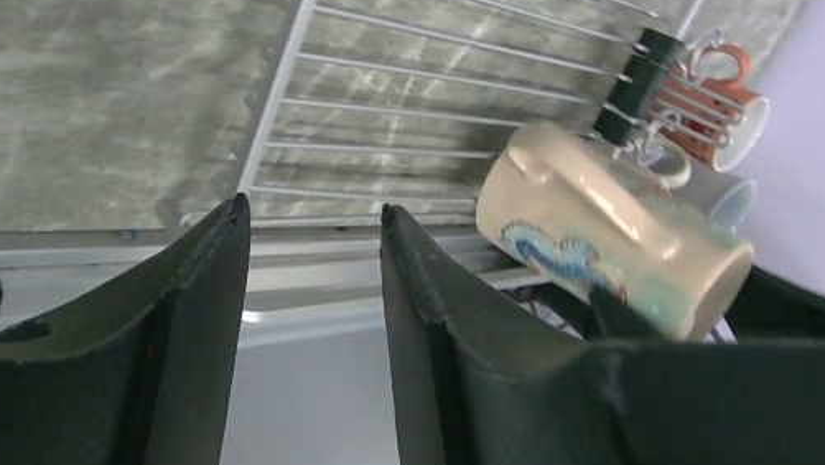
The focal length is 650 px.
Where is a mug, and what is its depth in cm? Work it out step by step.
Position in the image: (582, 216)
Endpoints: (495, 162), (729, 306)
Span in the image = √((729 - 495)² + (306 - 162)²) = 275 px
Actual span ≈ 15.7 cm
Depth = focal length × actual span / span in the image = 650 × 15.7 / 275 = 37.1 cm
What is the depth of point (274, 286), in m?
0.434
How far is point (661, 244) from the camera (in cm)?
34.4
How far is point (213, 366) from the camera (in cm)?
11.0
